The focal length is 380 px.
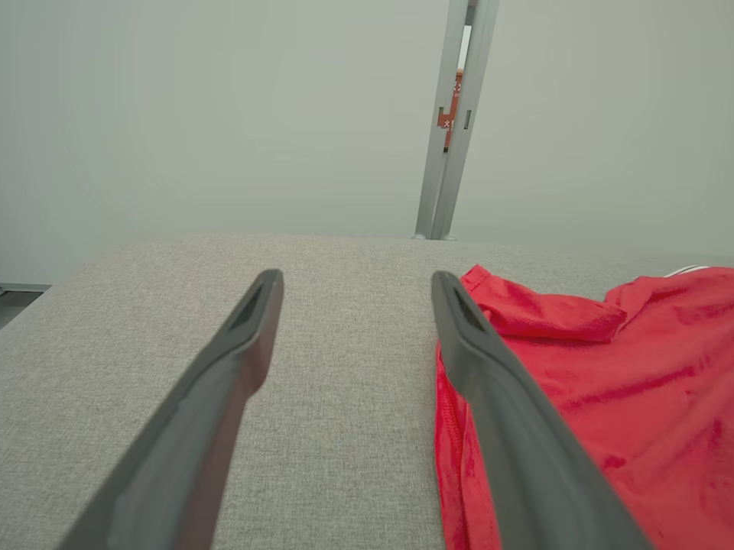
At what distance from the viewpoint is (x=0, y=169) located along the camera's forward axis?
0.67m

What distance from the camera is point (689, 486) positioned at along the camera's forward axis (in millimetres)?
209

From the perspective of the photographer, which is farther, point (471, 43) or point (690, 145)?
point (690, 145)

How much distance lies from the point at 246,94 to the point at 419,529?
2.258 ft

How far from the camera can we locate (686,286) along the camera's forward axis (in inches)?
14.18

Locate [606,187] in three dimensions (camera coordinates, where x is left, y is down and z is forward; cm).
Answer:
(-49.9, -18.3, 79.1)

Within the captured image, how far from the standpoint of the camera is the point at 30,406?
0.752ft

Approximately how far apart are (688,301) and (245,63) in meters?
0.70

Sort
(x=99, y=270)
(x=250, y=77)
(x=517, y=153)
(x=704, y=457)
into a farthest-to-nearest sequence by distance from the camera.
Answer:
(x=517, y=153) > (x=250, y=77) > (x=99, y=270) > (x=704, y=457)

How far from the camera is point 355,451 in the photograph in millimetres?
225

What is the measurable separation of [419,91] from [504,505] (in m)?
0.71

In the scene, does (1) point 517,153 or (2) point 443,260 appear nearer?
(2) point 443,260

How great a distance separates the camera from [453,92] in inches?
26.62

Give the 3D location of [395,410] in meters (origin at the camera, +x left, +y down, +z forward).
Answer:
(-0.019, 0.090, 0.250)

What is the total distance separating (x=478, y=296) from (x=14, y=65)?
855 millimetres

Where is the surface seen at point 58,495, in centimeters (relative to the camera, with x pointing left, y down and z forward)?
(16.5, 11.9, 18.6)

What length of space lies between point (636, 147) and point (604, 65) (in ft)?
0.60

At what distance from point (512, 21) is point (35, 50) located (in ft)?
2.71

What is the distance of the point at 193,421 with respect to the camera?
0.06 meters

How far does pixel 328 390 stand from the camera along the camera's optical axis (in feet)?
0.85

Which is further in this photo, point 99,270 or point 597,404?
point 99,270

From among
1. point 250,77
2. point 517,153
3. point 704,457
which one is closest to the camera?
point 704,457

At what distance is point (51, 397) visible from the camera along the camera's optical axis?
0.774ft
